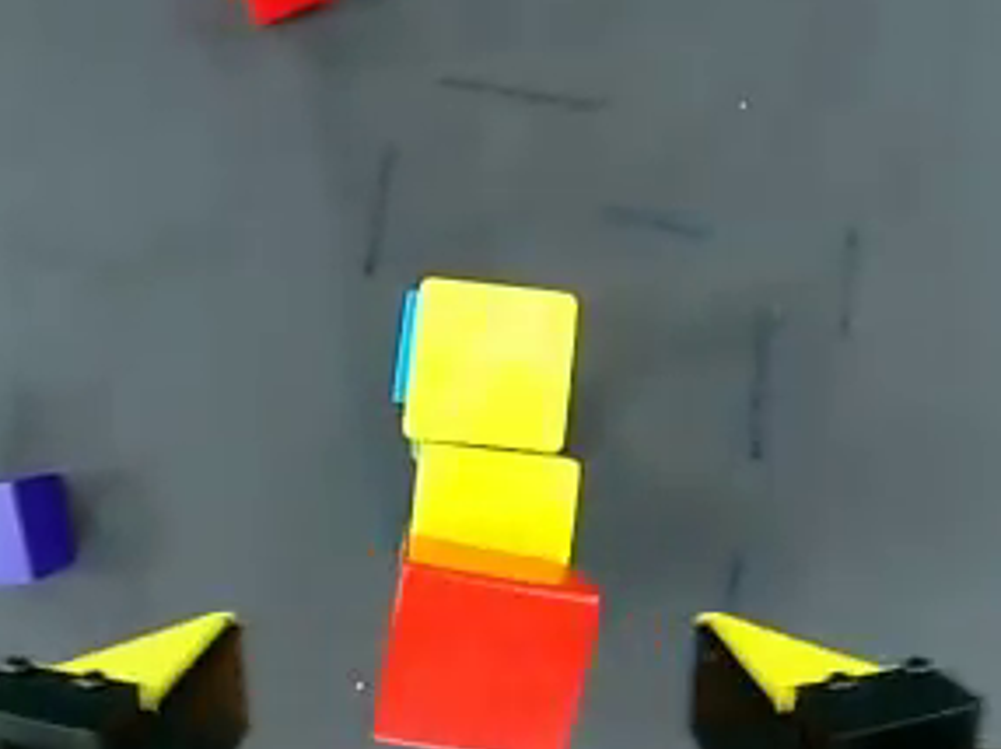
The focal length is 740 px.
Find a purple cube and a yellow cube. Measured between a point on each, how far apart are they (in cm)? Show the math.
Purple cube: at (8, 526), depth ~ 17.8 cm
Yellow cube: at (491, 355), depth ~ 13.6 cm
Difference across the image ~ 14.9 cm
Depth difference = 17.8 - 13.6 = 4.2 cm
Straight-line distance = sqrt(difference across the image**2 + depth difference**2) = sqrt(14.9**2 + 4.2**2) = 15.5 cm
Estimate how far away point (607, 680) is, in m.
0.223
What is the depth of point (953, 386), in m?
0.241
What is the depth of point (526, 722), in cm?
10.4
